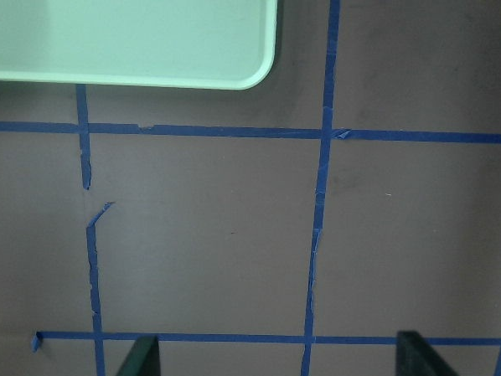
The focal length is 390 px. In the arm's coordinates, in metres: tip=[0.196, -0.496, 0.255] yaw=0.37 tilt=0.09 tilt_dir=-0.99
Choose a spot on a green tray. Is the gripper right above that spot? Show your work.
Green tray: at (189, 43)
Going straight down, the gripper lands at: (254, 209)
Offset right in the picture: about -0.058 m
Offset up in the picture: about 0.165 m
Picture right, in the arm's axes = (cos(yaw), sin(yaw)) = (cos(0.37), sin(0.37)) = (0.932, 0.362)
Picture up, in the arm's axes = (-sin(yaw), cos(yaw)) = (-0.362, 0.932)
Move = offset right * picture right + offset up * picture up = -0.058 * (0.932, 0.362) + 0.165 * (-0.362, 0.932) = (-0.114, 0.133) m
Target = tip + move = (0.196, -0.496) + (-0.114, 0.133) = (0.082, -0.363) m
Length of the move = sqrt((-0.114)^2 + 0.133^2) = 0.175 m
Lined up (within 0.02 m)? 0.175 >= 0.02, so no
